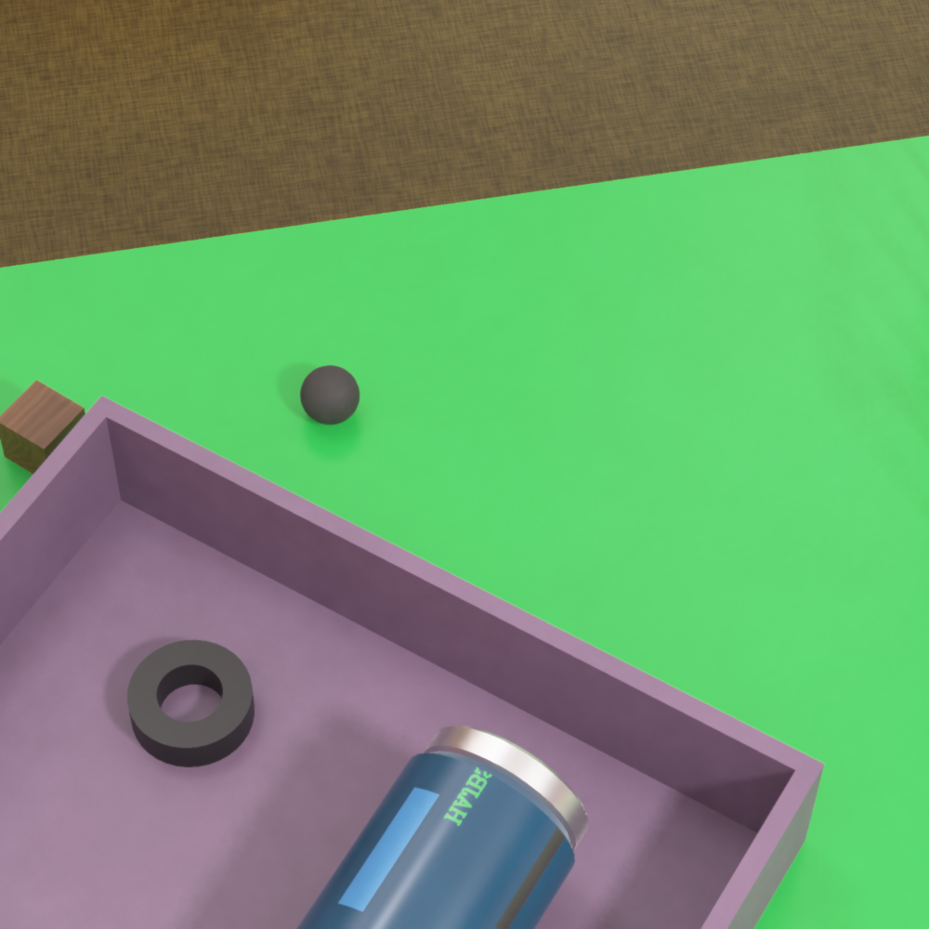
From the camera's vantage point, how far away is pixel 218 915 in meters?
1.18

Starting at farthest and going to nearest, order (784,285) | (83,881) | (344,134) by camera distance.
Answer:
(344,134) → (784,285) → (83,881)

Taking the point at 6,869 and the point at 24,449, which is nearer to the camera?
the point at 6,869

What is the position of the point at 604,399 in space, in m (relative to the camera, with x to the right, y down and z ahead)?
(0.075, -0.035, 1.365)

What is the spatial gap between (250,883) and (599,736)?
18.0cm

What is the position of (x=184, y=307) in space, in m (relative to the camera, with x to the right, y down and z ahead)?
(-0.153, -0.086, 1.399)

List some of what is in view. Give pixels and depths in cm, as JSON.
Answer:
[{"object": "jar", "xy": [459, 843], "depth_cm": 109.0}, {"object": "cube", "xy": [37, 425], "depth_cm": 131.2}]

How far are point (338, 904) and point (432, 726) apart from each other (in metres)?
0.17

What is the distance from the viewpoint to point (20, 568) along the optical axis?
125.1 cm

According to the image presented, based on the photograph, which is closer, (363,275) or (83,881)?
(83,881)

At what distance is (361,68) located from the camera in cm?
267.6

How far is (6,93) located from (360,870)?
67.31 inches

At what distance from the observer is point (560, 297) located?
4.609 feet

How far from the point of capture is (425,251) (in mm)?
1424

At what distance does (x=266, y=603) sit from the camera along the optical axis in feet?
4.21

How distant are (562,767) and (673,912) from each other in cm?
9.1

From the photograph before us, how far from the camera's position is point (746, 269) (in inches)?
55.81

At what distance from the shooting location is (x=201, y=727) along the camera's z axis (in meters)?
1.22
